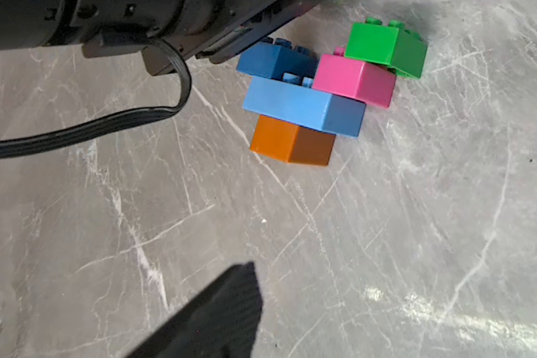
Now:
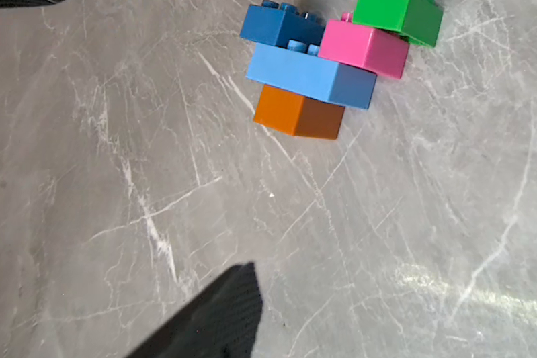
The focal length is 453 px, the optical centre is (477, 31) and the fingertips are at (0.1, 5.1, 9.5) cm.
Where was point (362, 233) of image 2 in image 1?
[352, 254]
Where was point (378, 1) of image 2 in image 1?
[368, 37]
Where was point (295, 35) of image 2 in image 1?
[290, 69]
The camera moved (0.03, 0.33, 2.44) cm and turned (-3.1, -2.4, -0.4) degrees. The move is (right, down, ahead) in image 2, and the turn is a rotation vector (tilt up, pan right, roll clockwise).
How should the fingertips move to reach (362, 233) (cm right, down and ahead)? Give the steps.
Match in image 1: (352, 254)
Lens distortion: small
Without the rotation = (352, 254) rotated by (3.1, 2.4, 0.4) degrees = (374, 221)
Shift in x = 374 − 362 = 12 px
Pixels from centre = 374 − 477 = -103 px
Depth = (focal length × move right − pixels from centre × move ahead) / shift = (453 × 0.03 − (-103) × 2.44) / 12 = (13.59 − (-251.32)) / 12 = 264.91 / 12 = 22.1 cm
Right of the camera ≈ -5.6 cm
Down from the camera ≈ 9.2 cm
Offset = (right, down, depth) − fingertips = (-5.6, 9.2, 22.1) − (0.1, 5.1, 9.5) = (-5.7, 4.1, 12.6) cm
Between the fingers? no
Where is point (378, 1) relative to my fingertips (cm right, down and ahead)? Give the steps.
Match in image 1: (368, 37)
Lens distortion: small, but non-square pixels can throw off triangulation
Depth by eye ≈ 22.3 cm
Right of the camera = (x − centre x) × depth / focal length = (378 − 477) × 22.3 / 453 = -4.9 cm
Down from the camera = (y − centre y) × depth / focal length = (1 − 31) × 22.3 / 453 = -1.5 cm
Offset = (right, down, depth) − fingertips = (-4.9, -1.5, 22.3) − (0.1, 5.1, 9.5) = (-5.0, -6.6, 12.8) cm
Between the fingers? no
